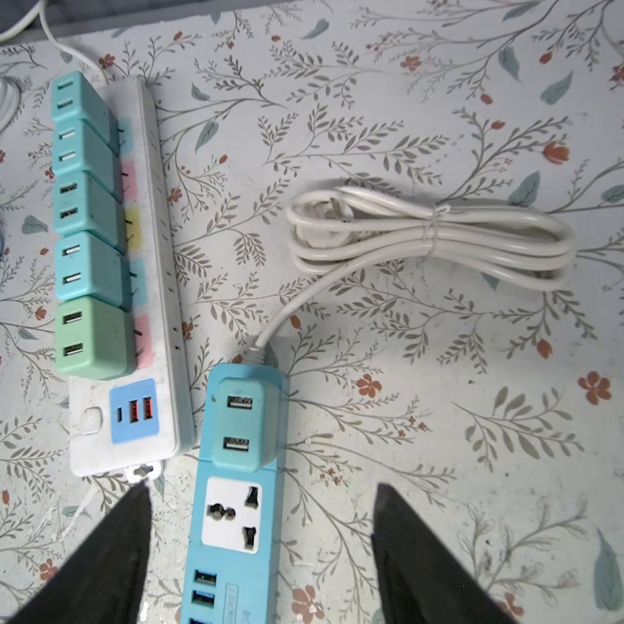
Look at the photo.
**Question:** Is the statement 'the white power strip at pixel (x=159, y=216) is to the right of the gripper, as the camera sees it' true or false?
**Answer:** False

**Question:** In a y-up frame laid over the photo, is the y component of the offset vector from the teal plug toward the white power strip at pixel (x=159, y=216) negative or positive?
**Answer:** Positive

**Question:** If a function returns true when its first argument is nearer the camera, does `check(the white power strip at pixel (x=159, y=216), the teal plug)` return true?
**Answer:** No

**Question:** After exchanging the positions of the white power strip at pixel (x=159, y=216) and the teal plug, would the camera see the teal plug as the nearer of the two?
**Answer:** No

**Question:** Once the picture is rotated 180 degrees, which would have the larger top-origin y pixel value, the teal plug or the blue power strip at pixel (x=240, y=562)?
**Answer:** The teal plug

